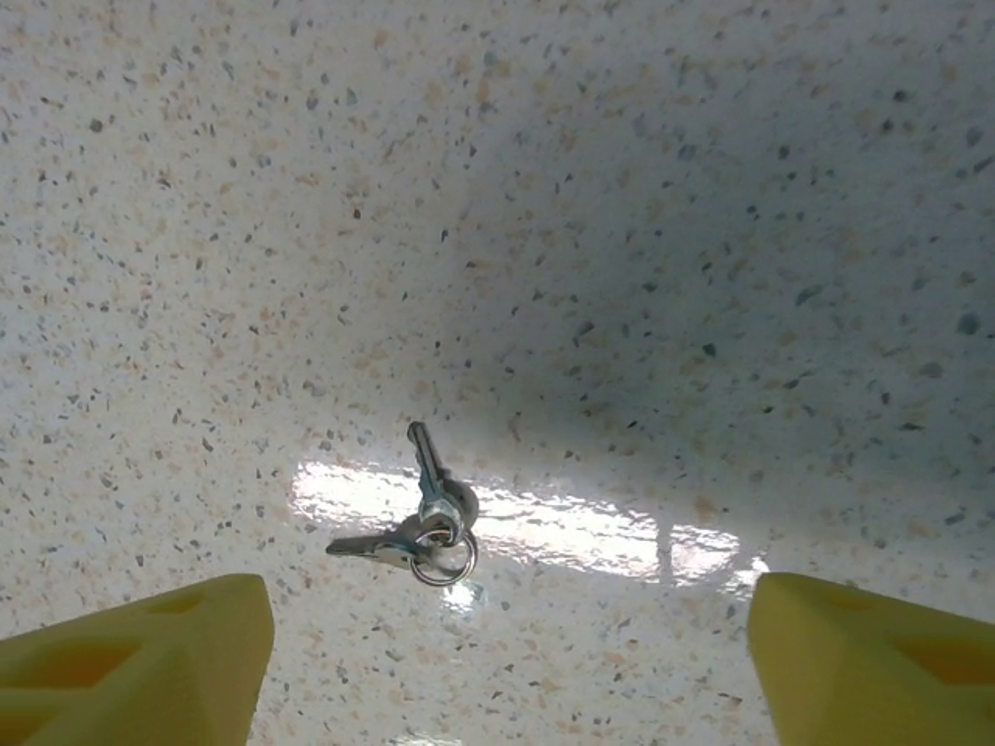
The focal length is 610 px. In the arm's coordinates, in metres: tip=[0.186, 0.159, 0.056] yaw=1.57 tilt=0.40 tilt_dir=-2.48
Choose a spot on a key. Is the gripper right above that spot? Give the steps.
Key: at (428, 518)
Spot straight below the gripper: (560, 501)
Error right in the picture ≈ -0.032 m
Error up in the picture ≈ -0.006 m
Picture right, in the arm's axes = (cos(yaw), sin(yaw)) = (cos(1.57), sin(1.57)) = (0.001, 1.000)
Picture up, in the arm's axes = (-sin(yaw), cos(yaw)) = (-1.000, 0.001)
Move = error right × picture right + error up × picture up = -0.032 × (0.001, 1.000) + (-0.006) × (-1.000, 0.001) = (0.006, -0.032) m
Target = tip + move = (0.186, 0.159) + (0.006, -0.032) = (0.192, 0.127) m
Distance to move = √(0.006² + (-0.032)²) = 0.033 m
Lined up (within 0.02 m)? 0.033 ≥ 0.02, so no
